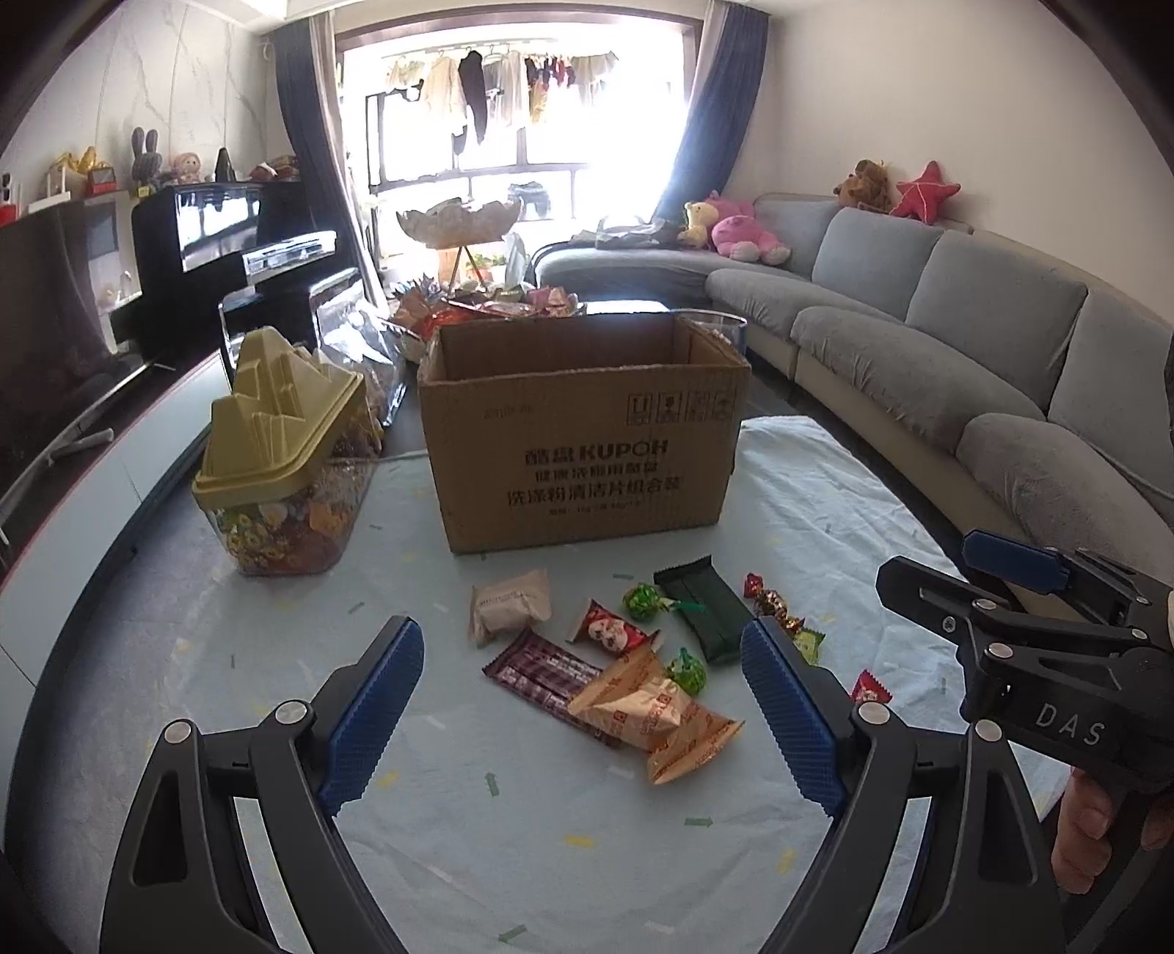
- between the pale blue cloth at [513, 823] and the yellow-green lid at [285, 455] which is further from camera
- The yellow-green lid
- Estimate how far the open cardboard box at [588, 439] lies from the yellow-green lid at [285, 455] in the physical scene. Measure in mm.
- ~228 mm
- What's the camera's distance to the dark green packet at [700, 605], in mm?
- ~300 mm
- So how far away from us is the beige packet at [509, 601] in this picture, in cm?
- ~27.8 cm
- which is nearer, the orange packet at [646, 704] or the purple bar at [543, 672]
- The orange packet
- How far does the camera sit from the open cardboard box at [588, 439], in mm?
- ~306 mm
